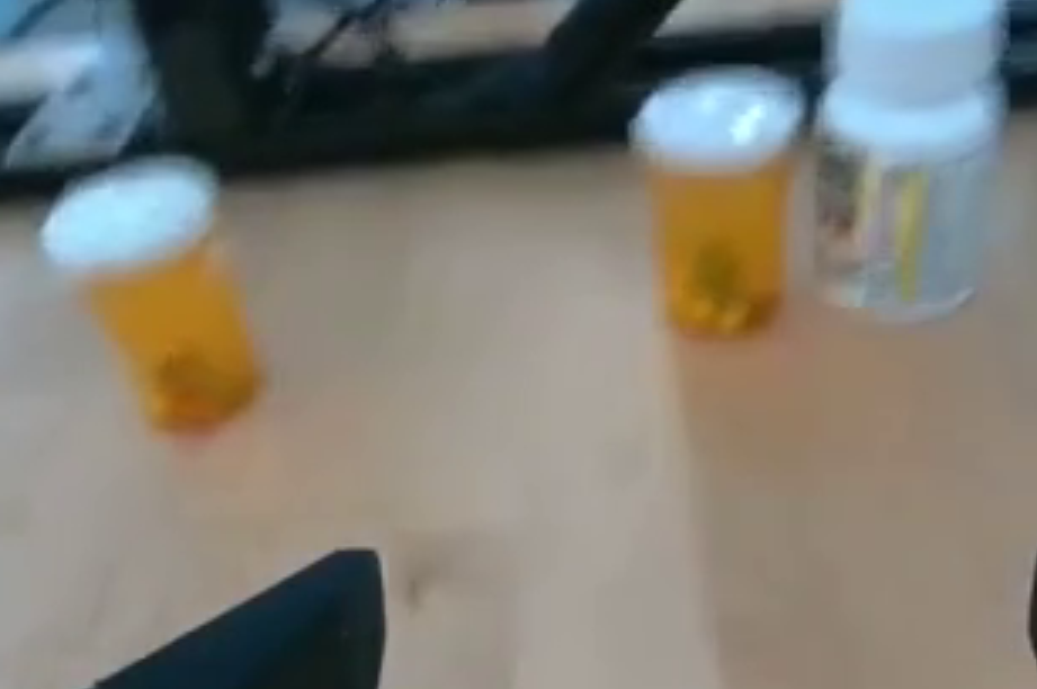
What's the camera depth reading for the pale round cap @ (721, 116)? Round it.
~31 cm

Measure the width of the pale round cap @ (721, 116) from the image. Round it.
~5 cm

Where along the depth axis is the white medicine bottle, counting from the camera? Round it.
~29 cm

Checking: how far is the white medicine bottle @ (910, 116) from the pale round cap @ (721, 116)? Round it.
~5 cm

